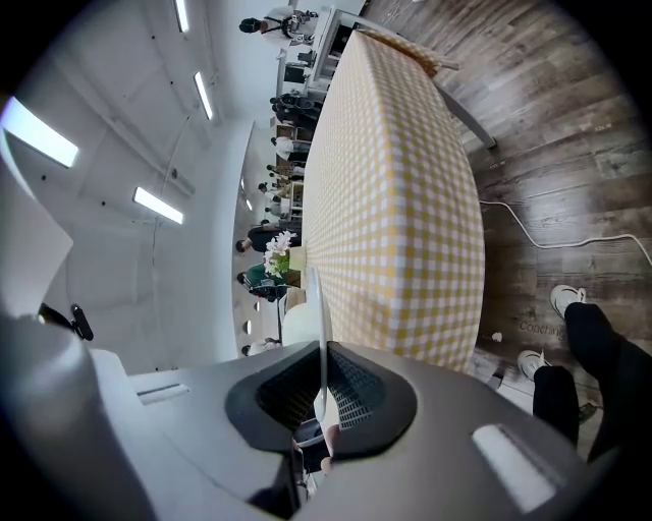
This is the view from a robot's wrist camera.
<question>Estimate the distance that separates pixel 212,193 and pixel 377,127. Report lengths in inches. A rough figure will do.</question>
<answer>174 in</answer>
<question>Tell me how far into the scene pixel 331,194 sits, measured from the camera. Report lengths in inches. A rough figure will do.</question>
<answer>13 in</answer>
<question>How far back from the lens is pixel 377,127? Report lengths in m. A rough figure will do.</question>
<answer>0.14 m</answer>
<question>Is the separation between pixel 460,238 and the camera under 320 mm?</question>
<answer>yes</answer>
